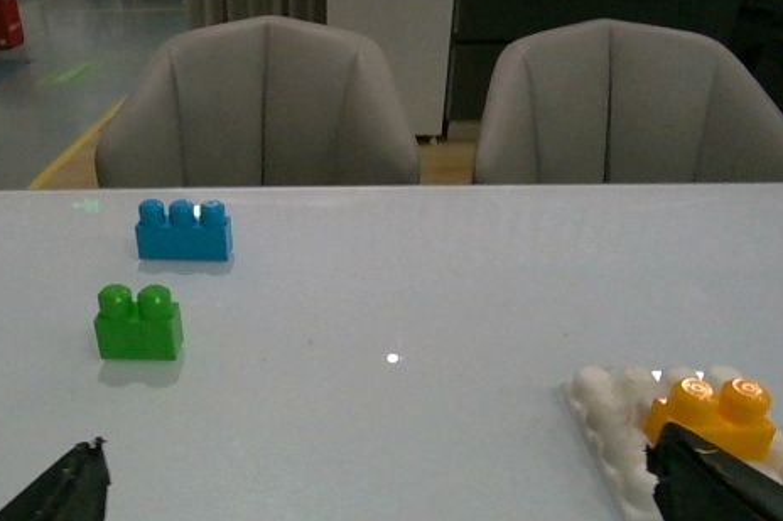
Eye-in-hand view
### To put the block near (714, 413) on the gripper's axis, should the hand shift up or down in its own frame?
Down.

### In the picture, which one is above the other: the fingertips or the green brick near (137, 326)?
The green brick near (137, 326).

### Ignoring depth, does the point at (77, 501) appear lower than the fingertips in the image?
Yes.

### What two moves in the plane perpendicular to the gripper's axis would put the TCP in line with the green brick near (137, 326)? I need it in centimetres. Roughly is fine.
14cm left, then 22cm down.

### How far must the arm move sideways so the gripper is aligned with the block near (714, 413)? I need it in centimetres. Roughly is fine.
24cm right.

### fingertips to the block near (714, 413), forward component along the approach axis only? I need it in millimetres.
233mm.

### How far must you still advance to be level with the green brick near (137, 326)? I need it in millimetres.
366mm.

